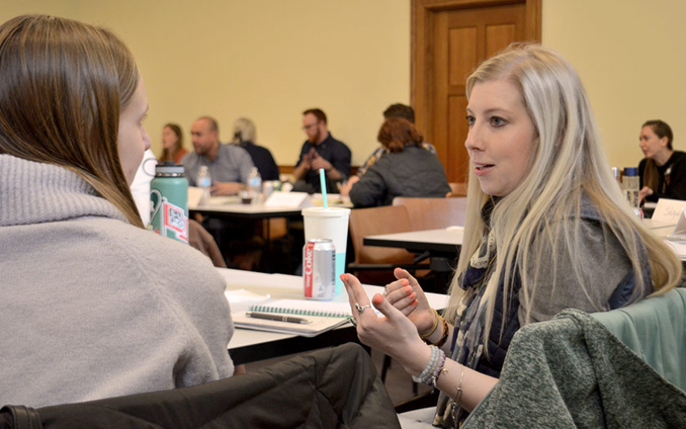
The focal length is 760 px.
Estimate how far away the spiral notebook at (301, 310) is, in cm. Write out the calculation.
Endpoints: (232, 314), (350, 323)
Physical size ≈ 24.5 cm
Size in pixels = sqrt((350 - 232)^2 + (323 - 314)^2) = 118 px
Depth = focal length * physical size / size in pixels = 760 * 24.5 / 118 = 157.8 cm
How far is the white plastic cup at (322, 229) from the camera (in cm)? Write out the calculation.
Endpoints: (343, 208), (335, 298)
Physical size ≈ 22.4 cm
Size in pixels = sqrt((343 - 335)^2 + (298 - 208)^2) = 90 px
Depth = focal length * physical size / size in pixels = 760 * 22.4 / 90 = 189.2 cm
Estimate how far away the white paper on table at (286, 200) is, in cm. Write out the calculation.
Endpoints: (265, 200), (309, 202)
Physical size ≈ 31.2 cm
Size in pixels = sqrt((309 - 265)^2 + (202 - 200)^2) = 44 px
Depth = focal length * physical size / size in pixels = 760 * 31.2 / 44 = 538.9 cm
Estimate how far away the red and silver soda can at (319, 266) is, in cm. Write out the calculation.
Endpoints: (319, 239), (319, 300)
Physical size ≈ 14.6 cm
Size in pixels = 300 - 239 = 61 px
Depth = focal length * physical size / size in pixels = 760 * 14.6 / 61 = 181.9 cm
